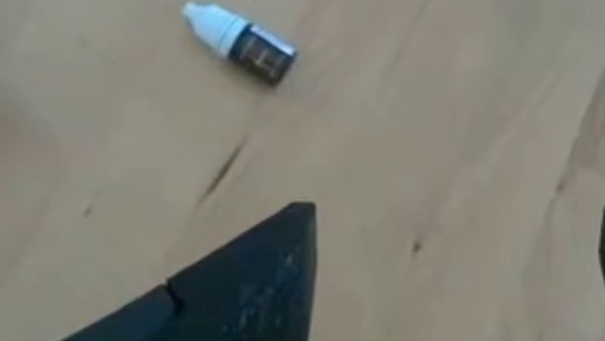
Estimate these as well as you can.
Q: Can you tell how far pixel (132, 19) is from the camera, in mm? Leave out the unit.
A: 288
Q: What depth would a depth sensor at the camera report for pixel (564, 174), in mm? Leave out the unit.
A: 318
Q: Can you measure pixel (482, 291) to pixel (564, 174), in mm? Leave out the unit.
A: 71
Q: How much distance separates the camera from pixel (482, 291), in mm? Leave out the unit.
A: 305
